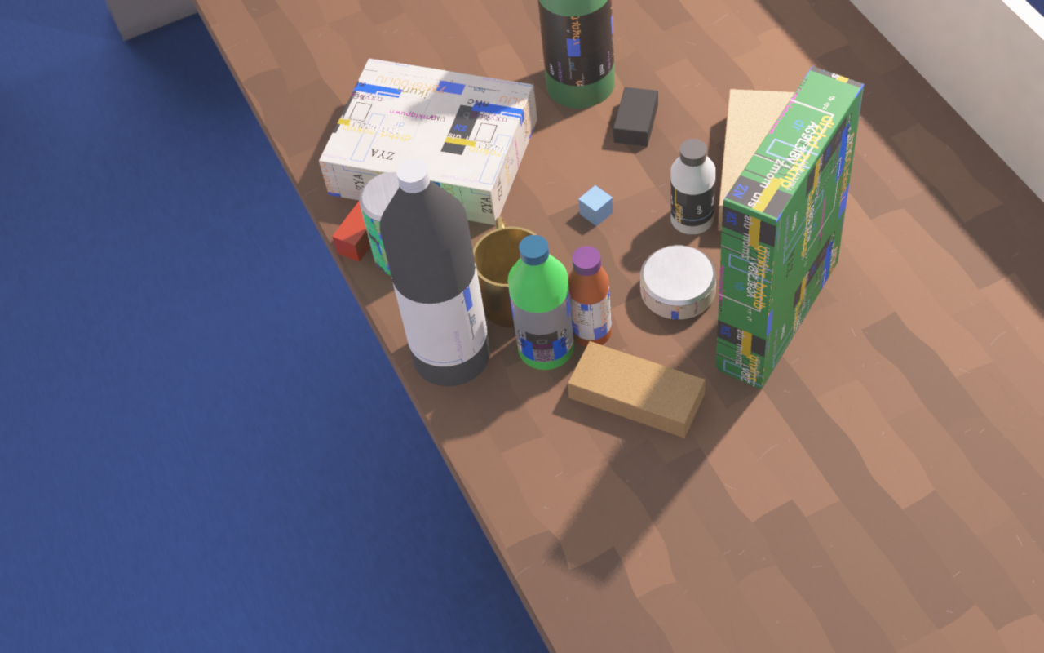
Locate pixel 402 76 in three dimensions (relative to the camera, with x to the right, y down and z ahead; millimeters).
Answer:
(-148, -309, 1842)

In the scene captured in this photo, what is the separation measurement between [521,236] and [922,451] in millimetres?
494

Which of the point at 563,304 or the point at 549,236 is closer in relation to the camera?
the point at 563,304

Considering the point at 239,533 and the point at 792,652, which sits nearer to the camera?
the point at 792,652

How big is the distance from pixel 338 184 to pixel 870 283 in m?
0.64

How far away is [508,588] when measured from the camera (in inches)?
99.19

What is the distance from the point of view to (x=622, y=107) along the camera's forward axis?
183.2 cm

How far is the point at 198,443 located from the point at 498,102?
1197 millimetres

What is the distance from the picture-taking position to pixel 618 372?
5.259ft

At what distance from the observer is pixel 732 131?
1.77 meters

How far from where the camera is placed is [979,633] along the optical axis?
143.3cm

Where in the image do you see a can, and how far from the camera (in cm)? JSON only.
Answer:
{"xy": [678, 282], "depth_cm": 166.0}

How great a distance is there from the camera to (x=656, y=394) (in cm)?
158.3

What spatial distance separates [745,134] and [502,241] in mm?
325

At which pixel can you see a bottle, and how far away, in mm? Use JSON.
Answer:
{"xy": [692, 188], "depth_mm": 1676}

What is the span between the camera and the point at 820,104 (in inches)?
57.31

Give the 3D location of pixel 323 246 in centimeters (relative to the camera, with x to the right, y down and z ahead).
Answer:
(-39.8, -15.9, 298.4)

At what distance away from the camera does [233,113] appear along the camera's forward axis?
126.75 inches

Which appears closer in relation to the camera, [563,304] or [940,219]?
[563,304]
